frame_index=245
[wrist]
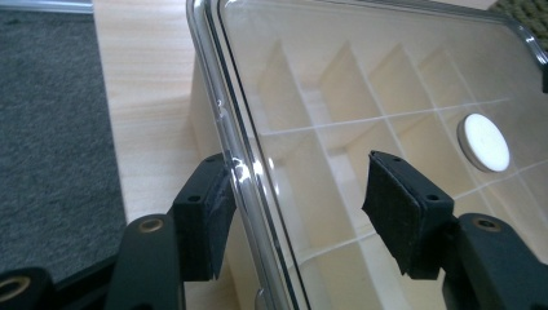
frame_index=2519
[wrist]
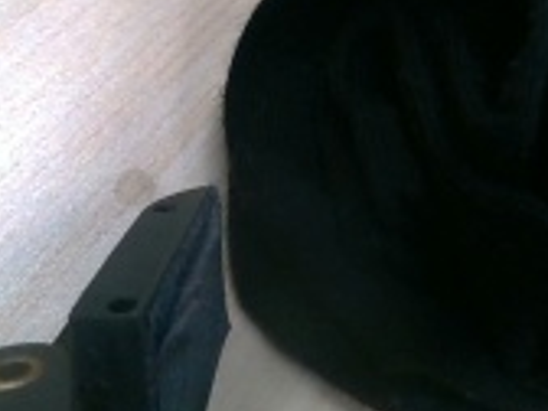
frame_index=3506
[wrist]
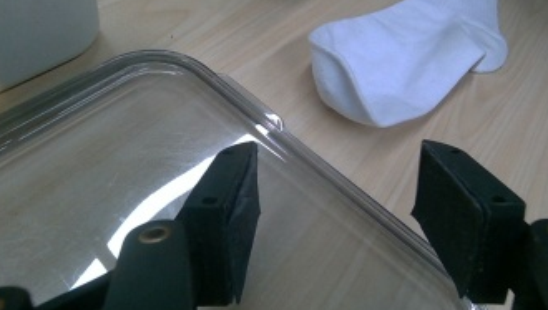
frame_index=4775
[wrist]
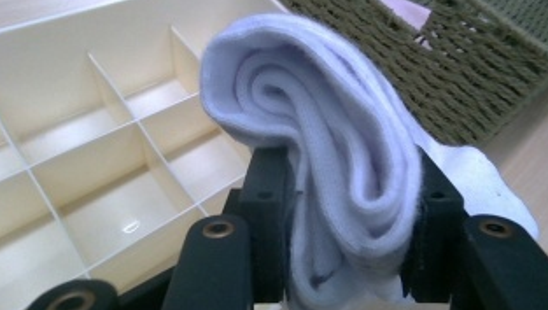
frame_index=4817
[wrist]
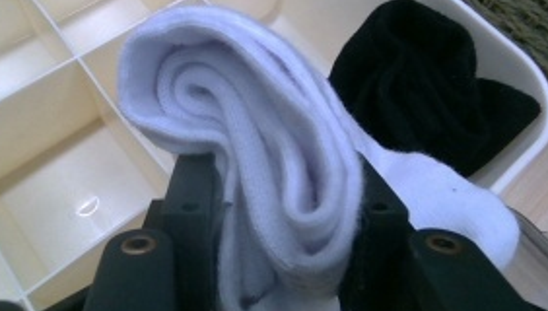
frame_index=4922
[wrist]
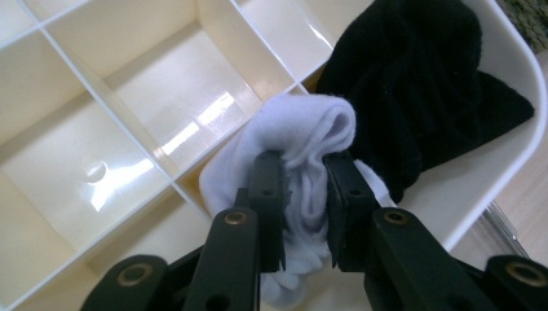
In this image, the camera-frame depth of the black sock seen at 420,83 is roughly 9.4 centimetres.
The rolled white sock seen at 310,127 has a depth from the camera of 7.4 centimetres.
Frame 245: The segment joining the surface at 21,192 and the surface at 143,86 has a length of 71.8 centimetres.
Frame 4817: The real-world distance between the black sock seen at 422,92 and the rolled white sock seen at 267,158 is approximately 8.9 centimetres.
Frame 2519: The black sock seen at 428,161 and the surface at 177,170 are 4.6 centimetres apart.
